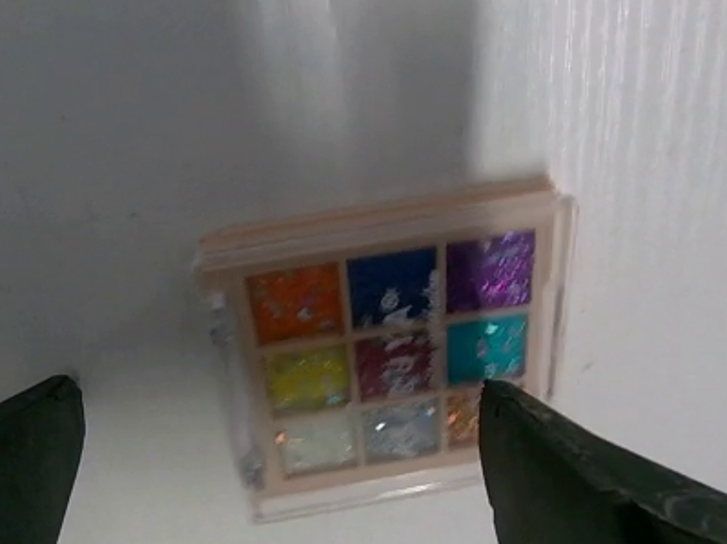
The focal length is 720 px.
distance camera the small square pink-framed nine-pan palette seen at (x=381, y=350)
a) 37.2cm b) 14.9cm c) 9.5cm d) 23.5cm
b)
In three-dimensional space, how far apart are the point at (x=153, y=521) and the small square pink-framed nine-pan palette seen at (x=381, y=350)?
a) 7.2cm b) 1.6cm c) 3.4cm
a)
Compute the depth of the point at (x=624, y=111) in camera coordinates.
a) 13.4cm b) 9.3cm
a)
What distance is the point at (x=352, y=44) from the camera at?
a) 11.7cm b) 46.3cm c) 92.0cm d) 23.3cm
a)
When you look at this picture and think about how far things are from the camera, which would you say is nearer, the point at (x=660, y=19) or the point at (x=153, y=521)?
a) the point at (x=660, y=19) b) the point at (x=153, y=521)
a)
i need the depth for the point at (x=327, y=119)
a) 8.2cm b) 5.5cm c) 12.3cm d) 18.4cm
c)
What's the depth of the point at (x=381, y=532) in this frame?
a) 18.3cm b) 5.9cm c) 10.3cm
a)
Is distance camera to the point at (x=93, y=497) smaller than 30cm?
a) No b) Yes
b)
